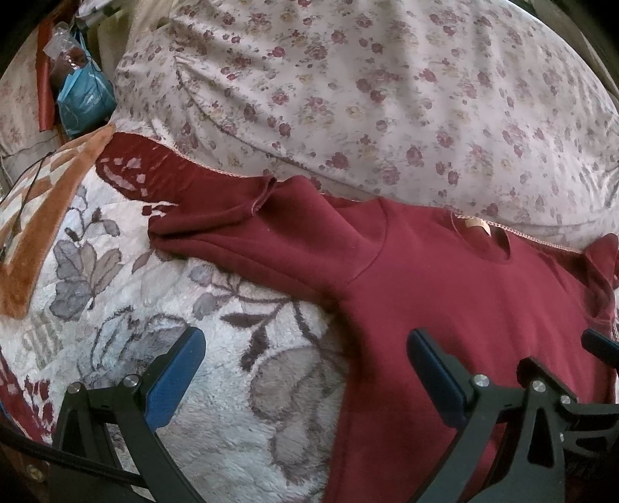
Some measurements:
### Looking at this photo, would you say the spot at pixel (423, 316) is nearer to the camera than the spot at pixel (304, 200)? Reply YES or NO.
YES

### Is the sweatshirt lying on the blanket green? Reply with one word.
No

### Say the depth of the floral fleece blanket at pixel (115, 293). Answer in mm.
190 millimeters

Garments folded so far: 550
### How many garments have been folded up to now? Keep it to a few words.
550 garments

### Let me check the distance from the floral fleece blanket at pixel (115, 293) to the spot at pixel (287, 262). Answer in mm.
189 millimeters

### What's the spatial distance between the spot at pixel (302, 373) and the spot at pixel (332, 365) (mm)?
20 millimeters

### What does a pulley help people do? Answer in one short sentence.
A pulley helps people lift heavy loads by changing the direction of a pulling force.

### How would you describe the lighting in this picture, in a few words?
Soft and rather dim

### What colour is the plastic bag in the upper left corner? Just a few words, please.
Bright blue

